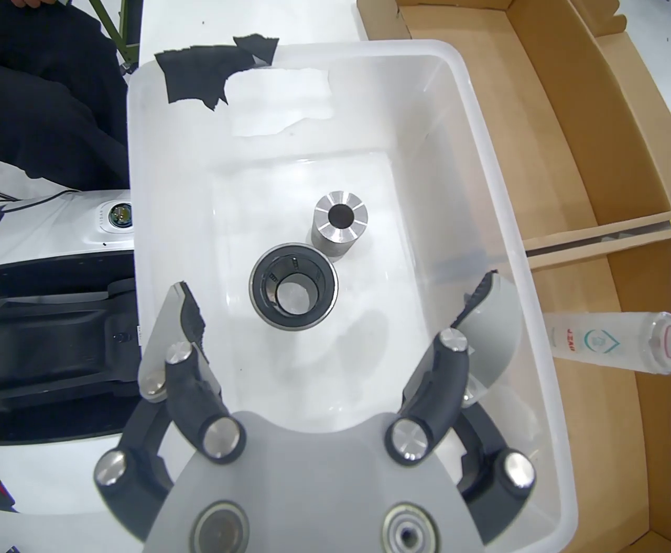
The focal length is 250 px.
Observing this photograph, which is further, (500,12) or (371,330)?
(500,12)

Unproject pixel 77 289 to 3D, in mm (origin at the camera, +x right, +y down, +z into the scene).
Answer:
(-543, 48, 510)

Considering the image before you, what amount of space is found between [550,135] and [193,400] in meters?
0.39

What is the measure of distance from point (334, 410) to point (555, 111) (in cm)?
39.5

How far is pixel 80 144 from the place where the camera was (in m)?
0.39

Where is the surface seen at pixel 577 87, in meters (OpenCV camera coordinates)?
(0.265, -0.192, 0.235)

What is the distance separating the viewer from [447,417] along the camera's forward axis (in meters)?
0.07

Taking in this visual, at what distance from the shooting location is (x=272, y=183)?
22.4 centimetres

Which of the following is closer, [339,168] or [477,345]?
[477,345]

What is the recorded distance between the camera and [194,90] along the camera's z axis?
14.3 cm

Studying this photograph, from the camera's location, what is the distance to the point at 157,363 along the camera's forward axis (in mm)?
85

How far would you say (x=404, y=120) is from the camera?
200mm

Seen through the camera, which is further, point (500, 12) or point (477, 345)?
point (500, 12)

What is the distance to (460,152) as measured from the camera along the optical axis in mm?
152

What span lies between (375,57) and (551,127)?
25.0 centimetres

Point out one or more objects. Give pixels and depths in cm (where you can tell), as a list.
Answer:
- bearing (261,294): 14.3 cm
- steel sleeve (327,229): 17.1 cm
- clear bin (490,157)

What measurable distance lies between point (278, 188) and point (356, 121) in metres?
0.09

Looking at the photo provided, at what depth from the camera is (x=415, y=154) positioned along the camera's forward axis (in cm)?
20.1
